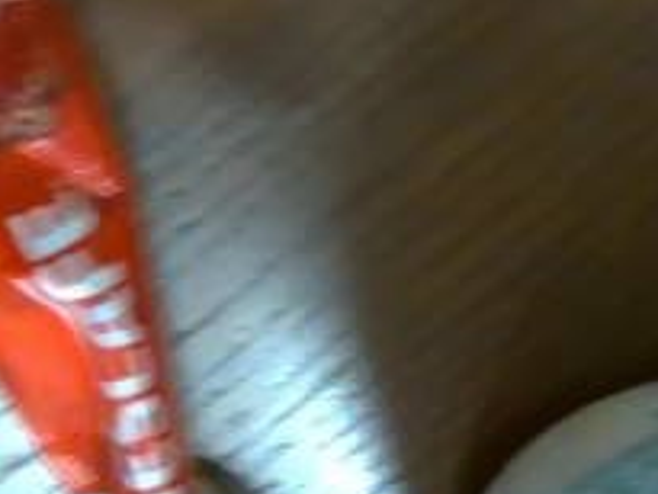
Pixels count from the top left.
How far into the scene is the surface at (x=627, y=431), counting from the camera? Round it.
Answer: It's 14 cm away.
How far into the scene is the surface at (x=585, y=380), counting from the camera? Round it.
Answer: It's 15 cm away.
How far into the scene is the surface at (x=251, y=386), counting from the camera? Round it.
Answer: It's 14 cm away.
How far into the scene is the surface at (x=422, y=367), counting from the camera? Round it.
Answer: It's 15 cm away.
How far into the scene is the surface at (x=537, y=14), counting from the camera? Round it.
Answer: It's 13 cm away.
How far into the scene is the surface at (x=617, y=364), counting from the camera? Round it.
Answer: It's 15 cm away.
